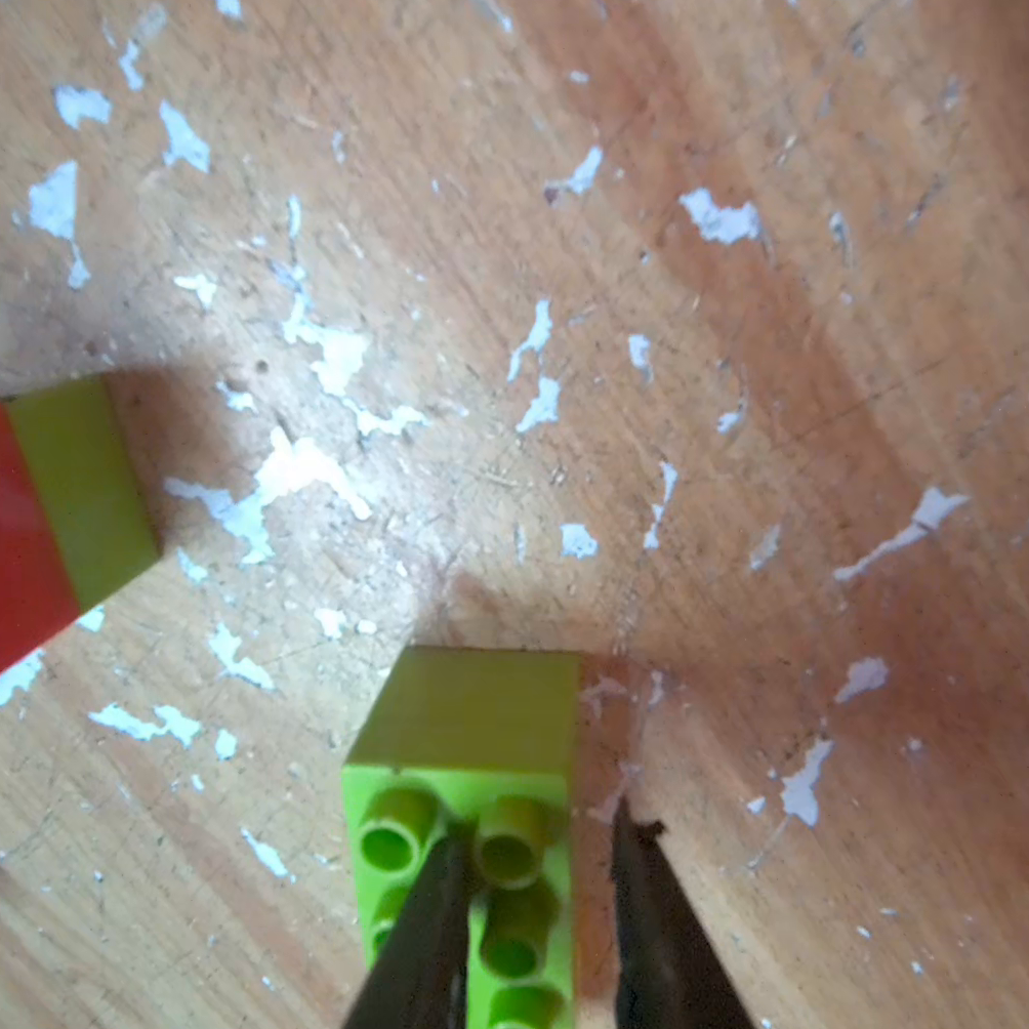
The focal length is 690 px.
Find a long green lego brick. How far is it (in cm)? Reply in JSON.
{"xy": [67, 424], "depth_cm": 10.4}
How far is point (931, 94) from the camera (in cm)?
8.9
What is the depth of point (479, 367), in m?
0.105
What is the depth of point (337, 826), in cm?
13.4
